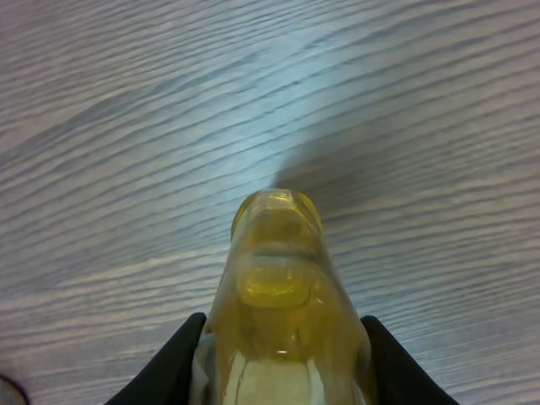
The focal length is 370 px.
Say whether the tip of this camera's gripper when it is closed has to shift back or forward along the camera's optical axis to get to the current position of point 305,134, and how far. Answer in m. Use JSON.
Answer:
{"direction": "forward", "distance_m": 0.155}

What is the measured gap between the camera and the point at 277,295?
0.090 m

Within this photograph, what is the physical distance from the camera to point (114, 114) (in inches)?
10.27

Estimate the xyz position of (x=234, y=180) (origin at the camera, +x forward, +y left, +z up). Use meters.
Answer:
(0.262, 0.024, 0.016)

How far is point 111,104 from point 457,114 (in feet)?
0.776

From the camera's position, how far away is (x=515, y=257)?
25.2 centimetres

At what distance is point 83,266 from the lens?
0.288 meters

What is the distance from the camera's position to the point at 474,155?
240 millimetres

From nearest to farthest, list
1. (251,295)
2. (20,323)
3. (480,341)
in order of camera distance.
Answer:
1. (251,295)
2. (480,341)
3. (20,323)

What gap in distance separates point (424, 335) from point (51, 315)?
0.964 ft

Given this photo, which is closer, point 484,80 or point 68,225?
point 484,80

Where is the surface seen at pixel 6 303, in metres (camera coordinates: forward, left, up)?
(0.303, 0.209, -0.080)

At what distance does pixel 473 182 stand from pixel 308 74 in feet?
0.446

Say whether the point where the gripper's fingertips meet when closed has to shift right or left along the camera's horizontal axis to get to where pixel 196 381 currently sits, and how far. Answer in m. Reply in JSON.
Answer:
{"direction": "left", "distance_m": 0.022}

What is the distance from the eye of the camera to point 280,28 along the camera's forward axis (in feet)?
0.777

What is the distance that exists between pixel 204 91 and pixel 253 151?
5.2 cm

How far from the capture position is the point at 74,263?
0.947 ft

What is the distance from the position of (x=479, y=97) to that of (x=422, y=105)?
0.038 m

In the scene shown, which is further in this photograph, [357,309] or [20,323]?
[20,323]

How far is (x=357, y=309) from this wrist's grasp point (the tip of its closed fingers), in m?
0.194

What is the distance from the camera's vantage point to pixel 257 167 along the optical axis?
25.8 centimetres

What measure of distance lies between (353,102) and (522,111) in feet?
0.372

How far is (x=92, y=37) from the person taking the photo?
251 millimetres

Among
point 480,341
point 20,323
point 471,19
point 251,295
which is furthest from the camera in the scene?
point 20,323

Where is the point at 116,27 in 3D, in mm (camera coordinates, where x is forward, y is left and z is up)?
(248, 102, 116)

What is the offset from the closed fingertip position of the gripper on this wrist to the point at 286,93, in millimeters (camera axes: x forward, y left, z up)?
(151, -5, 108)
